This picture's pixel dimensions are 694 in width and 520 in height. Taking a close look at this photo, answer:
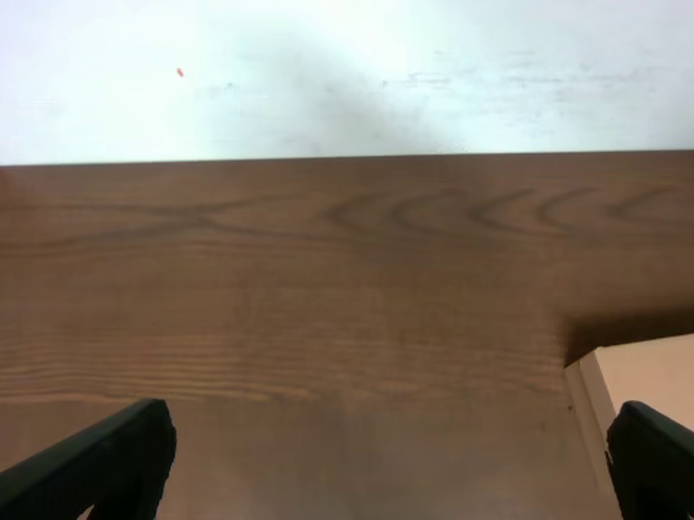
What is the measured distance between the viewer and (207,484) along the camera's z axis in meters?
0.538

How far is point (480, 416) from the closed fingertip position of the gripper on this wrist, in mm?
487

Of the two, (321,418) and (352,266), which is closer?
(321,418)

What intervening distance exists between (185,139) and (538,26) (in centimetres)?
49.7

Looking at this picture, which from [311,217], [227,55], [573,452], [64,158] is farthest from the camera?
[64,158]

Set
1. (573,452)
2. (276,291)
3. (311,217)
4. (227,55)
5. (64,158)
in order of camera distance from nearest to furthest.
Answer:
(573,452) → (227,55) → (276,291) → (311,217) → (64,158)

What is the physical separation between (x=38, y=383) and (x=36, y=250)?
0.657ft

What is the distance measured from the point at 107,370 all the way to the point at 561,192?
0.656 metres

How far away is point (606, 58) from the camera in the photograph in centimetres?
53.1

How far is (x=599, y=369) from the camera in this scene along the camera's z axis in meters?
0.448

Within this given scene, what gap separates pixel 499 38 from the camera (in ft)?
1.696

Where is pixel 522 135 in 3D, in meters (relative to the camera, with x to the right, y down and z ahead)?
(0.254, -0.180, 0.658)

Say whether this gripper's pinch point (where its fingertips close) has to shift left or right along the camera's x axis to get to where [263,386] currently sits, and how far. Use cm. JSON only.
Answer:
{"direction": "left", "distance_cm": 10.7}

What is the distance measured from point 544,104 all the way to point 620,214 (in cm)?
19.1

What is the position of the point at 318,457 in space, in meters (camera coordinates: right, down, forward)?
(-0.031, 0.225, 0.537)

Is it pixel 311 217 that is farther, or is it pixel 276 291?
pixel 311 217

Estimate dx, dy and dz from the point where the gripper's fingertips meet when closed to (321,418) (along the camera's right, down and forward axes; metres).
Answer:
(-0.036, 0.153, 0.461)

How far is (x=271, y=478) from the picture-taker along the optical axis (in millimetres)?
533

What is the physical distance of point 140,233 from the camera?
70.1 centimetres

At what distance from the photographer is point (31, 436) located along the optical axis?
0.586 meters

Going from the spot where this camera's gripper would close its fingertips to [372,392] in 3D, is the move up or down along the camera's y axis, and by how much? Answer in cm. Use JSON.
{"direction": "down", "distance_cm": 12.5}

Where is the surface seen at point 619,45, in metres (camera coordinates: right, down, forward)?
(0.315, -0.248, 0.514)

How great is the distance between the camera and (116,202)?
0.730m

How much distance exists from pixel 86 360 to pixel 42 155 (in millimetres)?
344

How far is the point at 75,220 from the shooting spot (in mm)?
724

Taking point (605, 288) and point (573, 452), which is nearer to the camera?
point (573, 452)

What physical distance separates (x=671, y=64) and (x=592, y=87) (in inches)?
3.58
